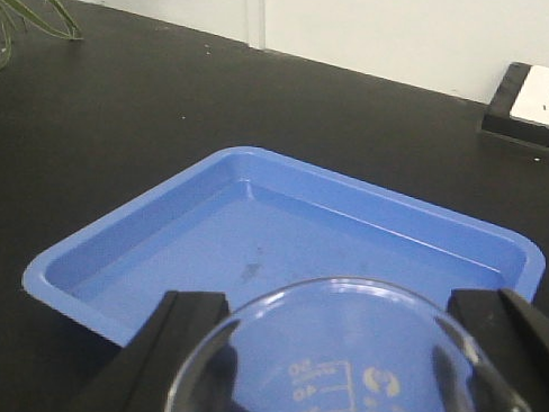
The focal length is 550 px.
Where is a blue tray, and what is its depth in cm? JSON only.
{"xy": [250, 223], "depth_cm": 50.9}
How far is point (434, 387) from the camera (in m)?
0.103
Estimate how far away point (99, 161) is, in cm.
59.7
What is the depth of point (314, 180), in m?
0.534
